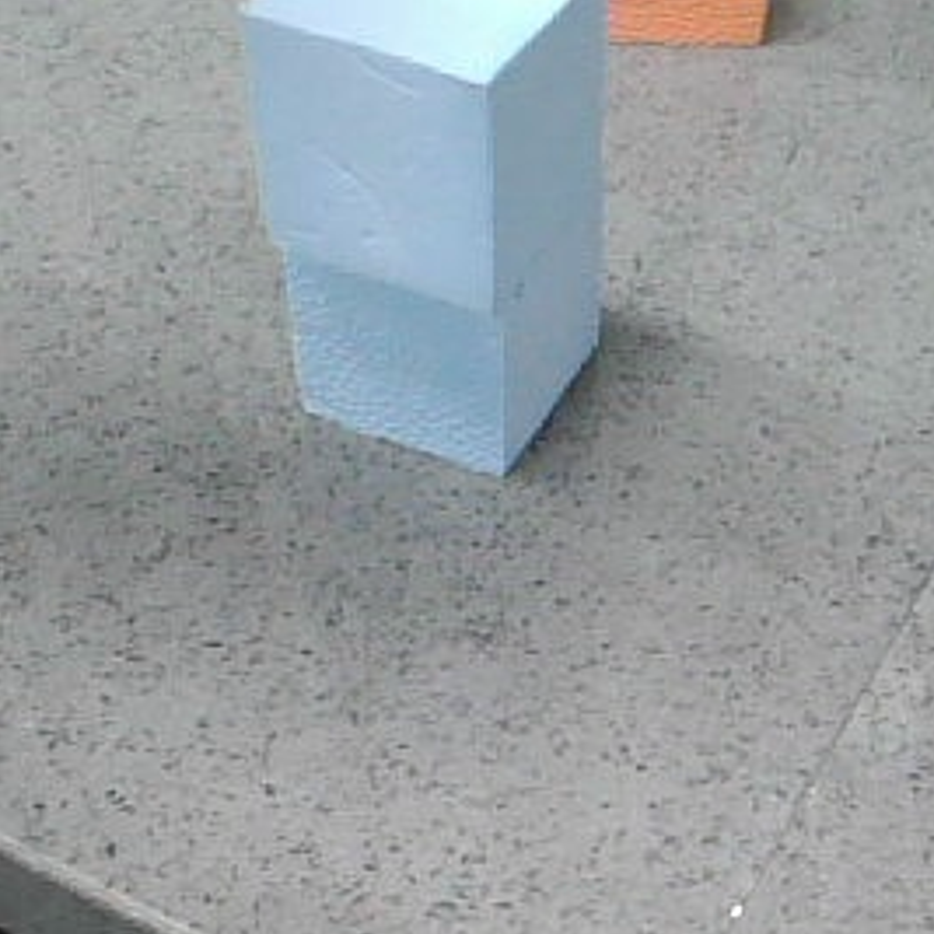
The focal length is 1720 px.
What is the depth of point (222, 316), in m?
0.48
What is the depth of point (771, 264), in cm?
50.1
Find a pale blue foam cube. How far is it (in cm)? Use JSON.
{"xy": [432, 47], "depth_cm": 35.4}
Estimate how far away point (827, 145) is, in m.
0.54
